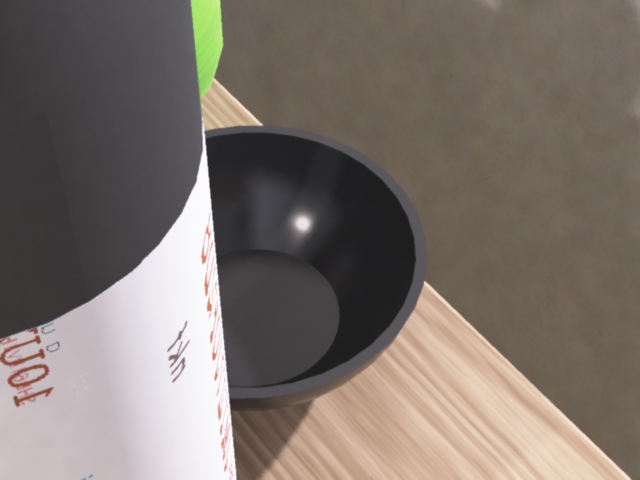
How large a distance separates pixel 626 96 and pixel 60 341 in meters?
0.591

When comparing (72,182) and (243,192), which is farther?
(243,192)

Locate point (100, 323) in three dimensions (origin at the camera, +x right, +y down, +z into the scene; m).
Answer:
(-0.031, 0.012, 0.174)

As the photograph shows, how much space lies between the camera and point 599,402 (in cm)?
89.6

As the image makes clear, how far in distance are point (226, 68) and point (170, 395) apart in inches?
38.29

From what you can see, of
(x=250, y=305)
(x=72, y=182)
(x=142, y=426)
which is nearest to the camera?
(x=72, y=182)

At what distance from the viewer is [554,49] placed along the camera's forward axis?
0.747 metres

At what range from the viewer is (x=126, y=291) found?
0.174 meters

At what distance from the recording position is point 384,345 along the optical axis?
1.009 ft

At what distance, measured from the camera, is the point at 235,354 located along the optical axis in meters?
0.341

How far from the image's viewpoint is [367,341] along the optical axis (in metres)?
0.331

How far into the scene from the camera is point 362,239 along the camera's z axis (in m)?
0.353

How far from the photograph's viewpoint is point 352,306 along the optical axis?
348 mm

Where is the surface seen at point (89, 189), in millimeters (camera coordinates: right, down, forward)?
(-29, -6, 155)

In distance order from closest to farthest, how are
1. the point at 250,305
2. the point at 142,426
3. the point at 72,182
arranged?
the point at 72,182 < the point at 142,426 < the point at 250,305

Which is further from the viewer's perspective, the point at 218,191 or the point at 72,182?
the point at 218,191

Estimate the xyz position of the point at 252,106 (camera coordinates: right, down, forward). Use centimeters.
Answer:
(-6.3, -12.4, 114.7)

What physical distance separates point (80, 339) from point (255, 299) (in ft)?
0.592

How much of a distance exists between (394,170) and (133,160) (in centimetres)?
82.8

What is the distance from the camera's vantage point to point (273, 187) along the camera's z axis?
363mm

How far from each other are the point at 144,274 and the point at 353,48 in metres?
0.784

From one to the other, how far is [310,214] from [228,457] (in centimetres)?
12.5
